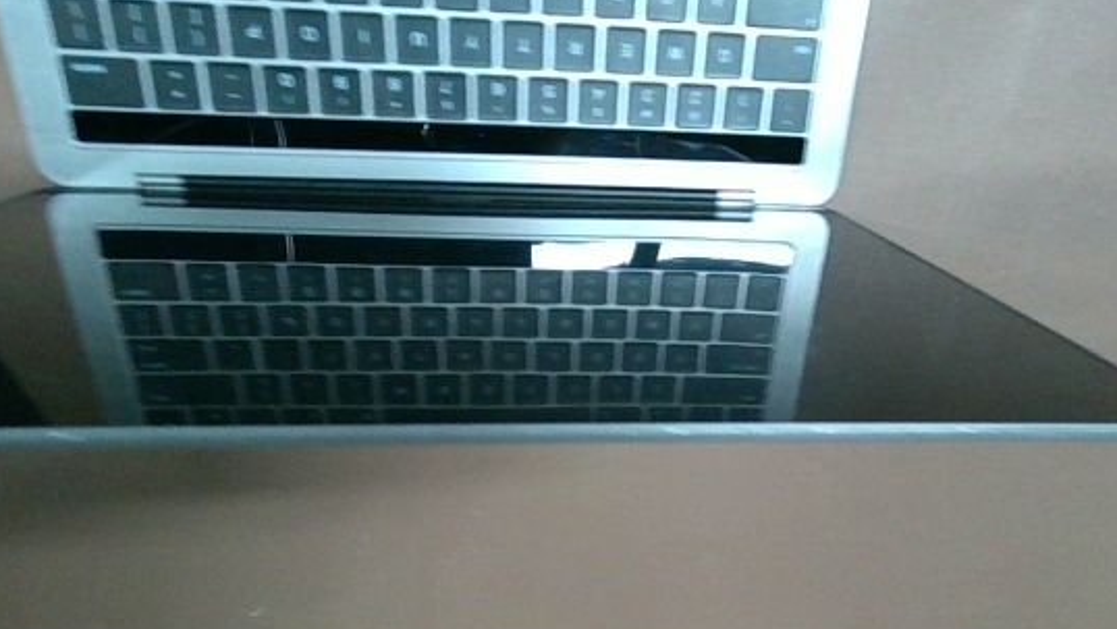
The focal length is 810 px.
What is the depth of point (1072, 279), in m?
0.36
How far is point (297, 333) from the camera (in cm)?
19.1
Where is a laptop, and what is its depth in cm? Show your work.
Pixel: (389, 171)
Edge pixels: (44, 173), (839, 173)
Span in the image = 839 - 44 = 795 px
Real span ~ 30.1 cm
Distance from the camera = focal length * real span / span in the image = 810 * 30.1 / 795 = 30.7 cm
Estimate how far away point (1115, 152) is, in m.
0.34
